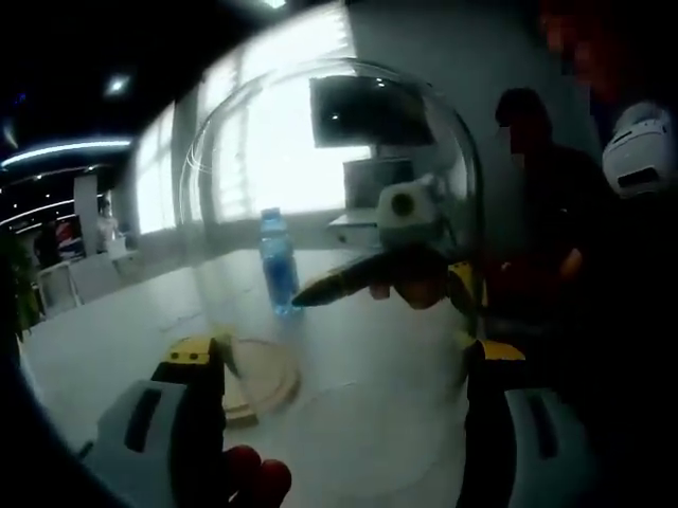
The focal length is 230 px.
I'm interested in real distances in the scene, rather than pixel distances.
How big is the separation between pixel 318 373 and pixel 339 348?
0.059m

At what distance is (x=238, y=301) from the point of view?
1.722 feet

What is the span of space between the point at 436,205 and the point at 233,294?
569 mm

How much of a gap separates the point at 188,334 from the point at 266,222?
288 mm

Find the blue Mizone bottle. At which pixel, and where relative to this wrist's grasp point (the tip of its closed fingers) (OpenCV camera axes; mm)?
(278, 265), offset (-120, -16, 276)

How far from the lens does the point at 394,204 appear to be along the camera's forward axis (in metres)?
0.248

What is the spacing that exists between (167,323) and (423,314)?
22.42 inches

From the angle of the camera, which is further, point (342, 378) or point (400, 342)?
point (400, 342)

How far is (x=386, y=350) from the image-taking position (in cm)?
29.3

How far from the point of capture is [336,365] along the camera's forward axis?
0.273 meters

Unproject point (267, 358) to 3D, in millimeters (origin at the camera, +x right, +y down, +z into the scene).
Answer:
(-108, 156, 273)

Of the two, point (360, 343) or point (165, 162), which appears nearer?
point (360, 343)

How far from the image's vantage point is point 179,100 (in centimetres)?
183.9

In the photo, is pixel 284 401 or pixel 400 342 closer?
pixel 284 401

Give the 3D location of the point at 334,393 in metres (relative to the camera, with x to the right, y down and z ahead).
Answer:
(-0.012, 0.171, 0.222)

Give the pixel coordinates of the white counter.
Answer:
(118, 339)

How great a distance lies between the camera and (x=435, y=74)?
0.882 meters

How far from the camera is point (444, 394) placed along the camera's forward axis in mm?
190

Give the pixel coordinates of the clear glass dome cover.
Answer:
[329,212]

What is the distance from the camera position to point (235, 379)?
0.734 ft
